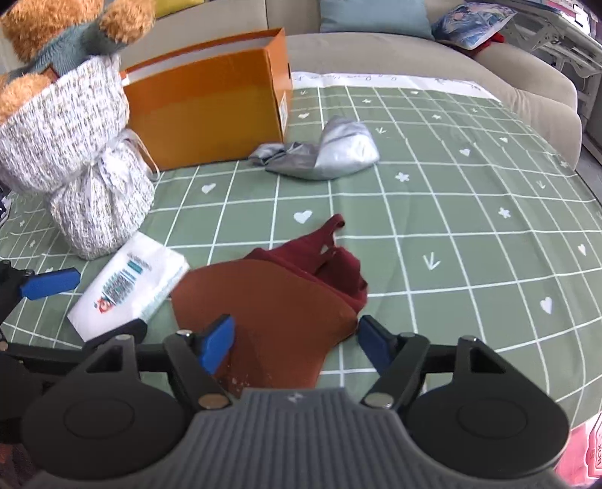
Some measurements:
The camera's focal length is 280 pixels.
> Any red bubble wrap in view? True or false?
false
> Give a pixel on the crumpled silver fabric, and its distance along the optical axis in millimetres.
327,151, 231 millimeters
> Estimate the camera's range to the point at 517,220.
roughly 199 millimeters
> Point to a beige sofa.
414,56
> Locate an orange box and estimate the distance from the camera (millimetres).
211,102, 231 millimeters
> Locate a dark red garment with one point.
331,260
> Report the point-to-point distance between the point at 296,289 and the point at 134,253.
roughly 135 millimeters
